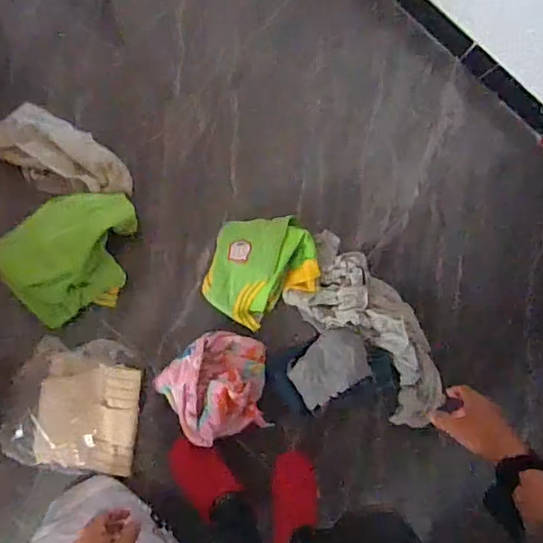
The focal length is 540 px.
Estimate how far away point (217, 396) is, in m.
1.15
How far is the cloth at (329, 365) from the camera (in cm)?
127.4
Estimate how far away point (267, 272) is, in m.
1.21
